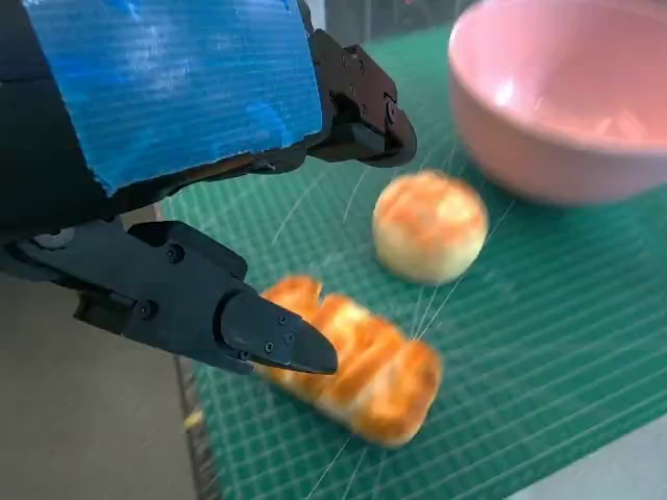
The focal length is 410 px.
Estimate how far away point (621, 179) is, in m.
0.248
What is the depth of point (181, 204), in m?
0.331
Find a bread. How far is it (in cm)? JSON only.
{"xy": [380, 391], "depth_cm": 20.5}
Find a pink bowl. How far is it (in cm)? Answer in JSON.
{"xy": [559, 82], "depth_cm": 36.2}
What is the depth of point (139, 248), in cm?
7.8
